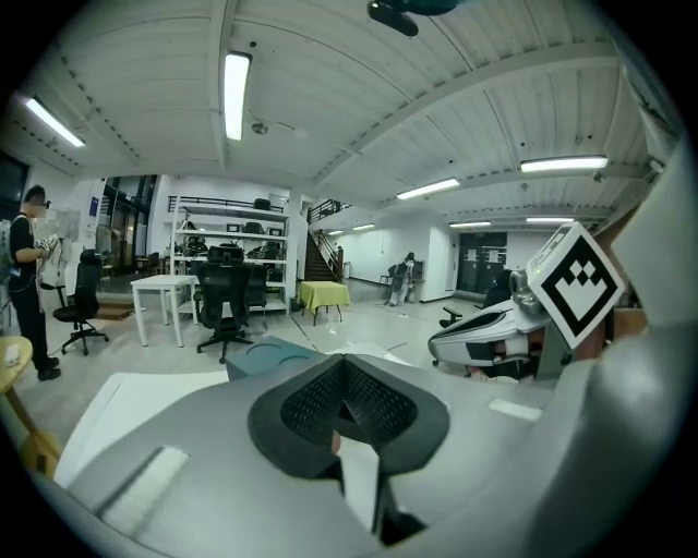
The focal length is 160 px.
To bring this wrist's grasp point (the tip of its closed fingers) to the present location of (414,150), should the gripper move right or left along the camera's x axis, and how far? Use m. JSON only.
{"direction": "right", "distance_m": 1.103}

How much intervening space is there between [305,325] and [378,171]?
3.24 meters

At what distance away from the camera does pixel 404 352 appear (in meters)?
2.07

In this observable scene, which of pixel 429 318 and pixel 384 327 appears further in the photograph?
pixel 429 318

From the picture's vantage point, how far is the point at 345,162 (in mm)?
2466

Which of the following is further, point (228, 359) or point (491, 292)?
point (491, 292)

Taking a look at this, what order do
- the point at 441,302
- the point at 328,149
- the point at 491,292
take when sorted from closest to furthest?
the point at 491,292 → the point at 328,149 → the point at 441,302

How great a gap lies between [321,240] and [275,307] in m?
3.91

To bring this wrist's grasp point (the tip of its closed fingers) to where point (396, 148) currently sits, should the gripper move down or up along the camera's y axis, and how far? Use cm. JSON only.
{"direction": "up", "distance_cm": 206.5}

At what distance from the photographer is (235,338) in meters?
1.67

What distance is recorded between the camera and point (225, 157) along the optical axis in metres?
2.17

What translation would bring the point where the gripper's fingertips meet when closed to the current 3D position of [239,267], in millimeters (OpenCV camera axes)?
(-993, -134, 1274)

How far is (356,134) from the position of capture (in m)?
1.94

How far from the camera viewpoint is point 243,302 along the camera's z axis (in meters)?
1.57

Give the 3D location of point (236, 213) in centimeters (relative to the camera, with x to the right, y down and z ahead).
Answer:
(-191.9, -111.7, 249.4)

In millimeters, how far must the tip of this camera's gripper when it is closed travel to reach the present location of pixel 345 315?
3353

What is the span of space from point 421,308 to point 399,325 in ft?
5.26

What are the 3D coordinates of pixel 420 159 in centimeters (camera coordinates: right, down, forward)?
(128.6, -199.3, 231.7)

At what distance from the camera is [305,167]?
291.6 centimetres

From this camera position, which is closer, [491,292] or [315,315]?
[491,292]

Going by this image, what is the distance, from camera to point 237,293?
1465mm

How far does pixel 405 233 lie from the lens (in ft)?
17.57

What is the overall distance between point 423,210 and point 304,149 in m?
4.02

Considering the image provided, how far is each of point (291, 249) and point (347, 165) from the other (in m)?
1.99

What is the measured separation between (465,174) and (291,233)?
12.187 feet

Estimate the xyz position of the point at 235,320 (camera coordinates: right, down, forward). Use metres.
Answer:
(-1.096, 0.448, 1.437)

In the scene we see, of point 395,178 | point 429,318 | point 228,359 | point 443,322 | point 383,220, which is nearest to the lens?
point 228,359
